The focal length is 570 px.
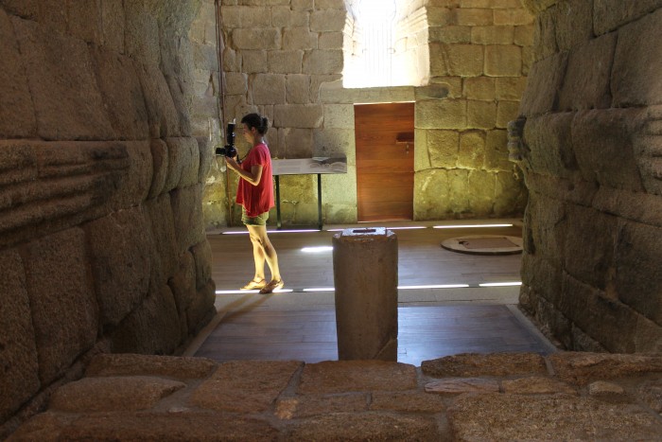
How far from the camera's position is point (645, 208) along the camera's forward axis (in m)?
2.41

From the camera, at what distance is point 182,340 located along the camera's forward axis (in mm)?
3398

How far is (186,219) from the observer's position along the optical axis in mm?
3619

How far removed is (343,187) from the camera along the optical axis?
8078 mm

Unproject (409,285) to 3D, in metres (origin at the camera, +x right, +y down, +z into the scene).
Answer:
(0.66, 0.54, 4.78)

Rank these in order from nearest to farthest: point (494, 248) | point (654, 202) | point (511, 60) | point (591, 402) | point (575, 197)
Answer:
point (591, 402) → point (654, 202) → point (575, 197) → point (494, 248) → point (511, 60)

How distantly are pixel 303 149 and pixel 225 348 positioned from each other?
4.84 meters

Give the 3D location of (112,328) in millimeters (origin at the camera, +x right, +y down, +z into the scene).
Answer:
(-922, 454, 2393)

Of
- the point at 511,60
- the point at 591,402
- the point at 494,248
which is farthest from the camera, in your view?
the point at 511,60

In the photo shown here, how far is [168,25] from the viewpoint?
348cm

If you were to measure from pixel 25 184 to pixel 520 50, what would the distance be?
7426 millimetres

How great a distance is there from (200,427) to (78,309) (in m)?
0.78

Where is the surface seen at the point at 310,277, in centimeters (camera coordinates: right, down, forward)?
(-18, 51, 513)

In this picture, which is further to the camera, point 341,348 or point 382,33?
point 382,33

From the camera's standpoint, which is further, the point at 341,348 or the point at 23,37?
the point at 341,348

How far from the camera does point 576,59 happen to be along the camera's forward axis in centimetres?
317

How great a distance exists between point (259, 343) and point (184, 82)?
5.79ft

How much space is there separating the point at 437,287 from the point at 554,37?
6.93 feet

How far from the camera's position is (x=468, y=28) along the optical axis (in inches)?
304

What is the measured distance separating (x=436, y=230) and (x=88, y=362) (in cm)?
574

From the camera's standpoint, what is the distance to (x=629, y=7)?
2547 mm

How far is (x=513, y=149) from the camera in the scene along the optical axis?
397cm

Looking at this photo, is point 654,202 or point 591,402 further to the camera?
point 654,202
